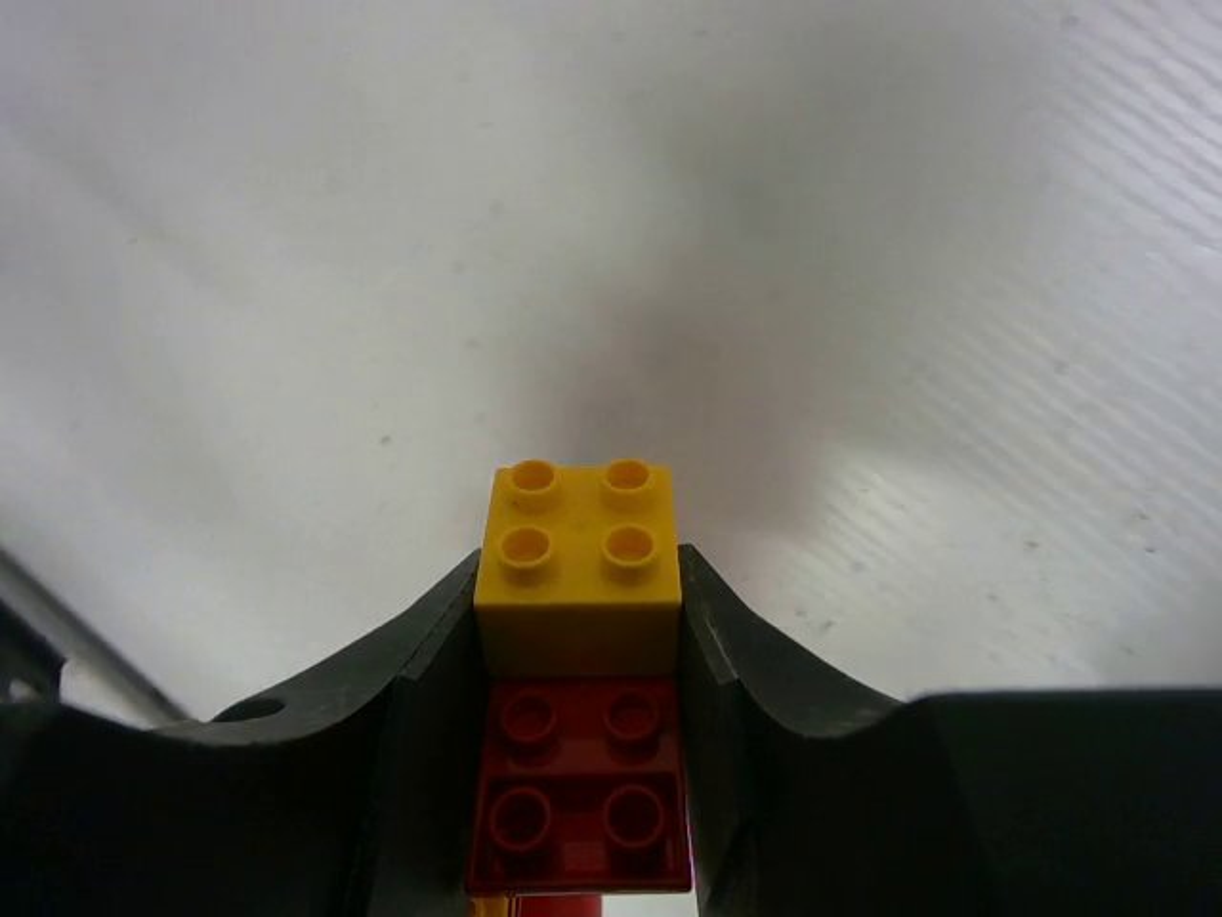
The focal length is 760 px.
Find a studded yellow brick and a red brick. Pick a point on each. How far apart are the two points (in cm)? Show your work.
Studded yellow brick: at (577, 554), depth: about 12.6 cm
Red brick: at (577, 788), depth: about 11.6 cm
Offset in the image plane: about 3.5 cm
Depth offset = 12.6 - 11.6 = 1.0 cm
Straight-line distance = sqrt(offset in the image plane^2 + depth offset^2) = sqrt(3.5^2 + 1.0^2) = 3.6 cm
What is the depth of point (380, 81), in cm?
18.0
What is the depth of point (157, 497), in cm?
29.4
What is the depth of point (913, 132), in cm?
13.7
